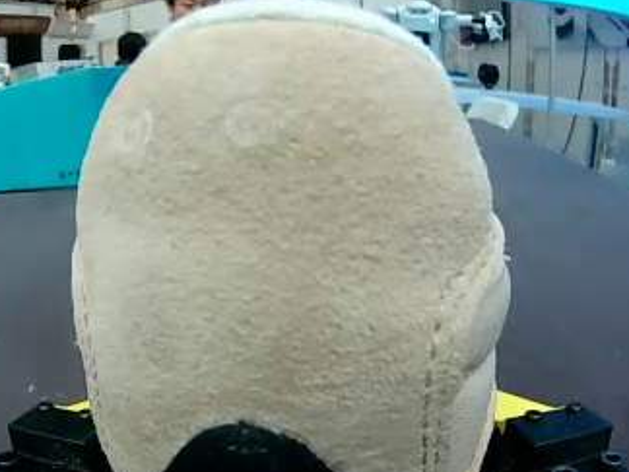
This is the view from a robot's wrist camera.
range delta the point at (509, 86) minus the point at (6, 101) (m) ... 4.240
range delta the point at (18, 230) minus the point at (88, 255) (m) ... 0.259
range delta the point at (45, 373) minus the point at (214, 436) (m) ... 0.102
distance from camera to the point at (65, 12) (m) ... 5.468
the point at (65, 12)–the point at (214, 436) distance (m) ... 8.013
